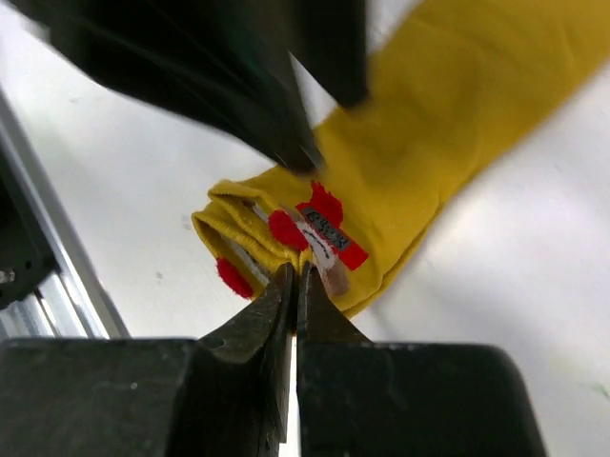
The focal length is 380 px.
> Please give distance of the spot at pixel (131, 232) from the spot at pixel (288, 331).
(A) 0.206 m
(B) 0.383 m
A
> How far does the camera sit from the spot at pixel (544, 394)?
(A) 0.022 m
(B) 0.044 m
(C) 0.166 m
(D) 0.085 m
C
> the spot at pixel (287, 45) or the spot at pixel (64, 102) nearer to camera
(A) the spot at pixel (287, 45)
(B) the spot at pixel (64, 102)
A
> Tell me the distance between the spot at pixel (140, 36) and the spot at pixel (287, 45).
(A) 0.035 m
(B) 0.057 m
(C) 0.022 m
A
> Tell me the distance from the viewpoint to the spot at pixel (131, 232).
(A) 0.115 m
(B) 0.251 m
B
> What distance separates the spot at pixel (288, 331) from the camera?
(A) 0.129 m
(B) 0.201 m
(C) 0.083 m
C
> The spot at pixel (544, 394) to the spot at pixel (64, 102), how far?
(A) 0.567 m
(B) 0.921 m
(C) 0.349 m
(D) 1.496 m
C
